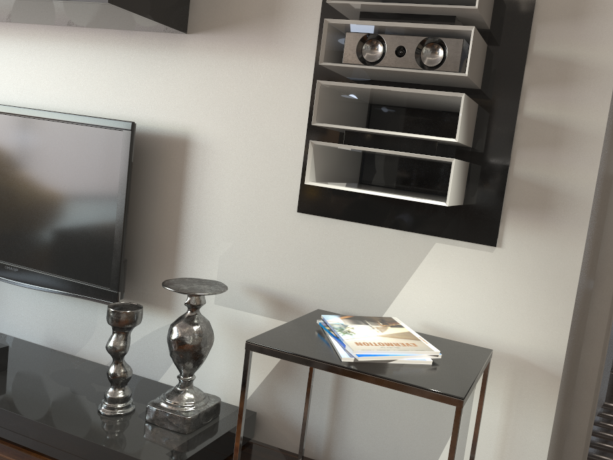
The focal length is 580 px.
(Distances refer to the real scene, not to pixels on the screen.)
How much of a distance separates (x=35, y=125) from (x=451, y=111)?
160 cm

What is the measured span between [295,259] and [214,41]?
33.4 inches

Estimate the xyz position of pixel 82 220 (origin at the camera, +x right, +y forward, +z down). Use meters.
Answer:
(-0.84, 2.32, -0.03)

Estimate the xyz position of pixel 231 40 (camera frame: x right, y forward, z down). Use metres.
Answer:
(-0.26, 2.14, -0.68)

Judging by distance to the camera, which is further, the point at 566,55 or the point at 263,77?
the point at 263,77

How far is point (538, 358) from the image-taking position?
1.72 meters

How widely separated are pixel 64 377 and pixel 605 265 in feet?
6.70

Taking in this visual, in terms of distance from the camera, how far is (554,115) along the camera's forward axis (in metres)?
1.66

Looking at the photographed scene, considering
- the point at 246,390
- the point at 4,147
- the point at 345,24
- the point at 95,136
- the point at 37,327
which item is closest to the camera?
the point at 246,390

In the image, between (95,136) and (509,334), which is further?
(95,136)

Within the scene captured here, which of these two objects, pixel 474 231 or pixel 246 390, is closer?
pixel 246 390

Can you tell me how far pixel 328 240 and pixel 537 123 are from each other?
788 millimetres

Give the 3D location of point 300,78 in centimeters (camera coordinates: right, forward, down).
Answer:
(-2, 203, -52)

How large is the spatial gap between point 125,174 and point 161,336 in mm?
650

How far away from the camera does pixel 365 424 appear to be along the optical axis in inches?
78.7

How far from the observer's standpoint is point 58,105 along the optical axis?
253 cm

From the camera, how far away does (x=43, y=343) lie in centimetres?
266

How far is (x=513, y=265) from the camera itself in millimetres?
1740

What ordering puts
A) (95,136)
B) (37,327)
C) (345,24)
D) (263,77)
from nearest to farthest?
(345,24) → (263,77) → (95,136) → (37,327)

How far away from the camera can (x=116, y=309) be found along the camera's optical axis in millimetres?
2060

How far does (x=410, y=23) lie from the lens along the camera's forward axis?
1.62 meters

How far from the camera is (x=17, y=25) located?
260cm

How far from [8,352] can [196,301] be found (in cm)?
103
